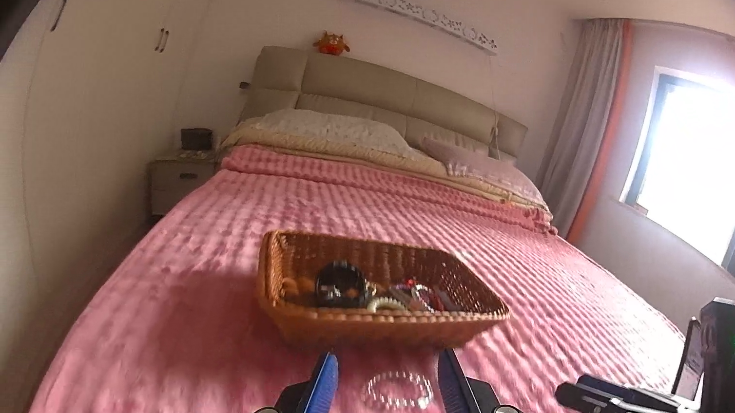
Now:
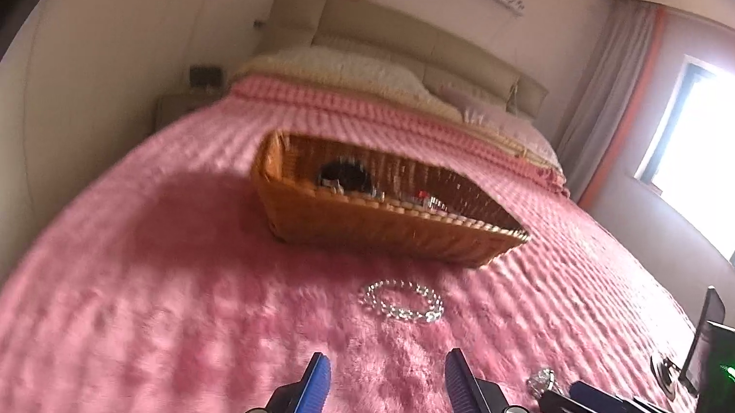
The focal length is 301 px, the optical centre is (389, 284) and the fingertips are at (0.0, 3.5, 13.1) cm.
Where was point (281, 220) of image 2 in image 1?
[289, 332]
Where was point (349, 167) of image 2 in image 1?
[342, 269]
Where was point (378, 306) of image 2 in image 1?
[378, 399]
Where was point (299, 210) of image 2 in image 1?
[304, 327]
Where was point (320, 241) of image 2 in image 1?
[324, 343]
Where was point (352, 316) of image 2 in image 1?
[357, 412]
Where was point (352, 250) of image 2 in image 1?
[352, 347]
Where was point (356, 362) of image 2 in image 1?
out of view
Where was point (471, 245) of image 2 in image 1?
[455, 332]
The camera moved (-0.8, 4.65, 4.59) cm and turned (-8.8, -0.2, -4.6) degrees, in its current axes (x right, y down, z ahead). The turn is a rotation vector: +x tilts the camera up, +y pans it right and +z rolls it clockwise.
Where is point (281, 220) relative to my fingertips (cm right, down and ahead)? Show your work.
Same point in image 1: (289, 332)
Lens distortion: too large to triangulate
Estimated depth ≈ 22.4 cm
Right of the camera ≈ -8.5 cm
Down from the camera ≈ -5.0 cm
From the fingertips = (right, down, depth) - fingertips = (-8.5, -5.0, 22.4) - (0.0, 3.5, 13.1) = (-8.5, -8.5, 9.3) cm
Between the fingers? no
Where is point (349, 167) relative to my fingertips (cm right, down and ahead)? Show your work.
Same point in image 1: (342, 269)
Lens distortion: too large to triangulate
Estimated depth ≈ 28.9 cm
Right of the camera ≈ -4.1 cm
Down from the camera ≈ -11.9 cm
From the fingertips = (right, down, depth) - fingertips = (-4.1, -11.9, 28.9) - (0.0, 3.5, 13.1) = (-4.1, -15.4, 15.8) cm
Between the fingers? no
